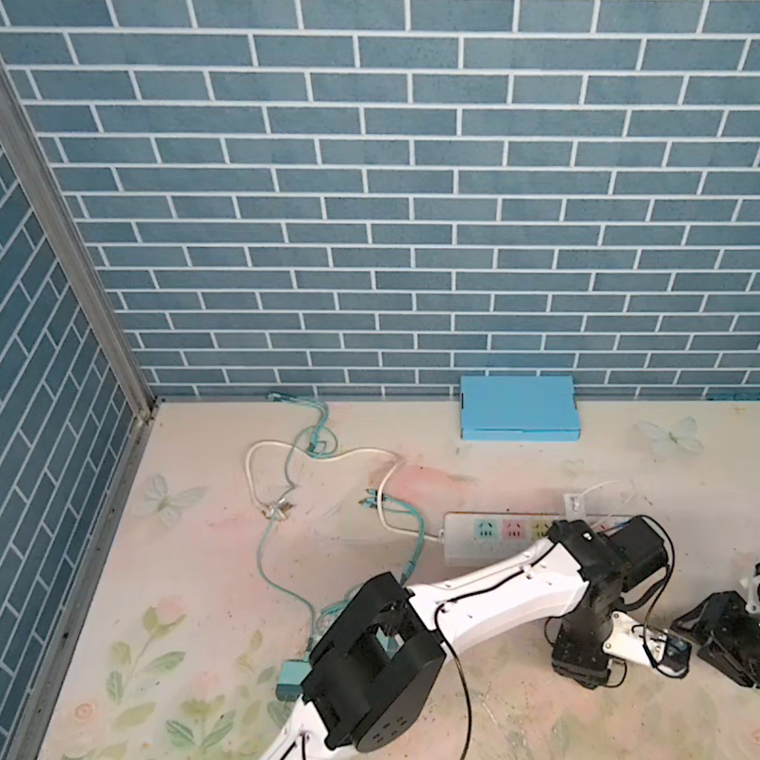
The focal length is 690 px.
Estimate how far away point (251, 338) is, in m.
1.18
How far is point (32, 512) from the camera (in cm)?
94.4
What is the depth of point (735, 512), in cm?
110.1
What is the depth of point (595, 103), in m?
0.88
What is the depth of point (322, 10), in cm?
80.2
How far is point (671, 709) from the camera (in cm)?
89.1
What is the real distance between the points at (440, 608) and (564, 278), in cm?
67.8
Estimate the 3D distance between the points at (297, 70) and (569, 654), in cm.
78.0
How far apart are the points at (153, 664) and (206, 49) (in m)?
0.78
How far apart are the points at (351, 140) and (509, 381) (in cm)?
48.7
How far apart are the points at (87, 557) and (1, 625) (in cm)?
21.9
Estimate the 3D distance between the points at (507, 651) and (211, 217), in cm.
74.6
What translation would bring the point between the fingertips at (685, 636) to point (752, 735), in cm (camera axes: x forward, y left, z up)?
-0.4, -8.3, -12.2
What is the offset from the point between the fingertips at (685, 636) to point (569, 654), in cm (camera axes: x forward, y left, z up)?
-6.8, 15.9, -0.4
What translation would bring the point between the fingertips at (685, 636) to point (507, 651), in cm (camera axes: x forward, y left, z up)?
6.2, 22.0, -3.5
